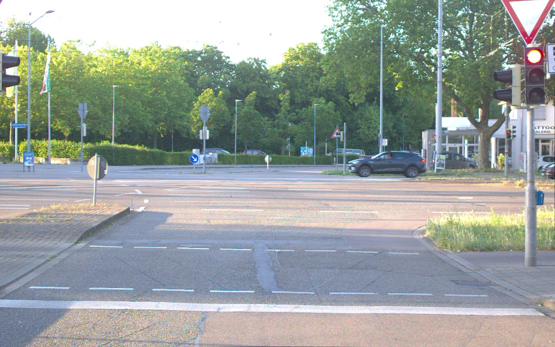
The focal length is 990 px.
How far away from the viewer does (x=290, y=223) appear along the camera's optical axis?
70.3 feet

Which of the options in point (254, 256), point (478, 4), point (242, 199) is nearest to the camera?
point (254, 256)

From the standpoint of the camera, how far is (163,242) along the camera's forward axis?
16644 mm

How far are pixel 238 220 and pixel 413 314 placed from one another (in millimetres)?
12111

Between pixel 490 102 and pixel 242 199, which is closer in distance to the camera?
pixel 242 199

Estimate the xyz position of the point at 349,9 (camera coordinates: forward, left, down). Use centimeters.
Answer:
(6835, -510, -1098)

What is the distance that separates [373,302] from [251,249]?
5442 millimetres

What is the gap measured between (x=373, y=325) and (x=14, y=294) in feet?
13.5

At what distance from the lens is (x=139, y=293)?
1108cm

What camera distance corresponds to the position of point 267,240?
1758 centimetres

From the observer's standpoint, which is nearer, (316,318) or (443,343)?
(443,343)

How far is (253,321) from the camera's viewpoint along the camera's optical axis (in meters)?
9.48

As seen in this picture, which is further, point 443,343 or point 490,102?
point 490,102

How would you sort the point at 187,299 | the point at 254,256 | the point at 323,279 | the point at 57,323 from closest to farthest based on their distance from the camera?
the point at 57,323 < the point at 187,299 < the point at 323,279 < the point at 254,256

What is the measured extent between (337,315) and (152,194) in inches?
836

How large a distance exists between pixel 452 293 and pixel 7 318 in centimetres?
523

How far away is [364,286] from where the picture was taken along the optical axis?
12.3m

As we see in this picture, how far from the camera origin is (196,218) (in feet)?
73.3

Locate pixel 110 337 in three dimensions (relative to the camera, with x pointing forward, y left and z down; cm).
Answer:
(850, 142, 143)

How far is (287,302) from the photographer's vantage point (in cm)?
1076

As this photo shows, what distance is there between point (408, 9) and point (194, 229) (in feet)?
155

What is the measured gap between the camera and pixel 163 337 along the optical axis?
850 centimetres

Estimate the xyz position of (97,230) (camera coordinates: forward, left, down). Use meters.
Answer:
(17.56, 3.16, 1.05)
